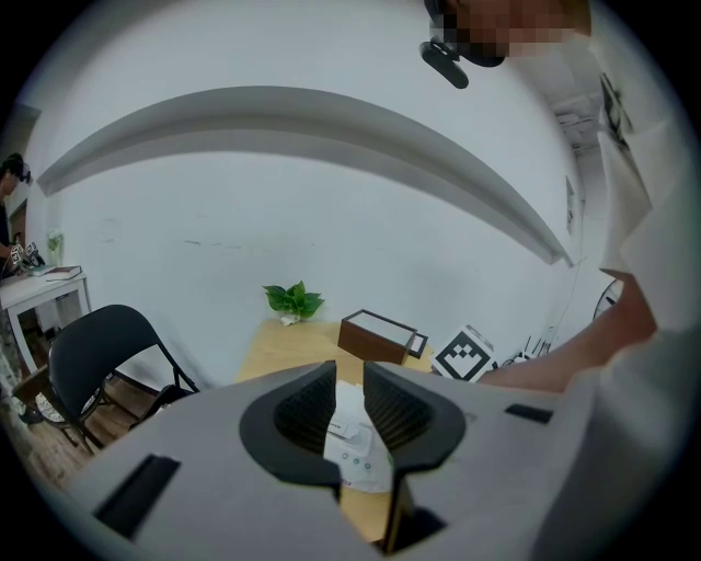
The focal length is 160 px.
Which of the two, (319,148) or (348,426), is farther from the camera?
(319,148)

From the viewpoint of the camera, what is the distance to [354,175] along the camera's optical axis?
21.82 inches

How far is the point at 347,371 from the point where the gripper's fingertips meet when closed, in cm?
34.9

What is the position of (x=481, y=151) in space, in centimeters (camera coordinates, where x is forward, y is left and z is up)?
(46.3, -53.0, 52.2)

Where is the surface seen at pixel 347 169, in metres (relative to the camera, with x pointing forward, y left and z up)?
(0.544, 0.012, 0.409)

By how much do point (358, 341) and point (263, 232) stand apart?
487 millimetres

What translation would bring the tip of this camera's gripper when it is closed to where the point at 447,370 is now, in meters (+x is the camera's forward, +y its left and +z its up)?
(0.065, -0.113, -0.061)

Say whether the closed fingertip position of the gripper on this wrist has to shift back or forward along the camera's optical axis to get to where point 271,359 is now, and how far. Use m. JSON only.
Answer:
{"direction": "forward", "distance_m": 0.282}

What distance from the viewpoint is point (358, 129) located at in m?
0.496

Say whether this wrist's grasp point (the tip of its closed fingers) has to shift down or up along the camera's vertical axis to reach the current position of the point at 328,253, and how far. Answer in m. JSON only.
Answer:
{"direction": "up", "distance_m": 0.150}

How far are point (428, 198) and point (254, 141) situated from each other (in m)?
0.729

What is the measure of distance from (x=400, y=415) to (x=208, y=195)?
774 millimetres

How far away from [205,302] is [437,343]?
3.736 feet

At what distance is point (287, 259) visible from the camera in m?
0.575

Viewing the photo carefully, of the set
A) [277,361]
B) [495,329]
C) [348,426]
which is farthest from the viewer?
[495,329]

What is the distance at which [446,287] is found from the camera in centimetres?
75.3

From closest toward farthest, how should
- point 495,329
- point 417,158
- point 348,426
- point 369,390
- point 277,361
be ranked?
1. point 369,390
2. point 348,426
3. point 277,361
4. point 417,158
5. point 495,329

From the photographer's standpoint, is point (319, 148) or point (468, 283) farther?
point (468, 283)

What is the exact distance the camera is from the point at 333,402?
0.099 meters

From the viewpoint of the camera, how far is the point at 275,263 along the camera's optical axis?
0.569 metres

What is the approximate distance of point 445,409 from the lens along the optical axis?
5.1 cm

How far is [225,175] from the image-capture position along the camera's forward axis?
17.94 inches

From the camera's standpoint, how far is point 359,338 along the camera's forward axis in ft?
1.494

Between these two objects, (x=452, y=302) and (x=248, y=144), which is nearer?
(x=248, y=144)

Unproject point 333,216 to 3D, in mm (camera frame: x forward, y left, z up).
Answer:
(575, 63, 231)

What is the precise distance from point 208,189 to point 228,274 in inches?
13.15

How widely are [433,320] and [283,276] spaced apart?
73.1cm
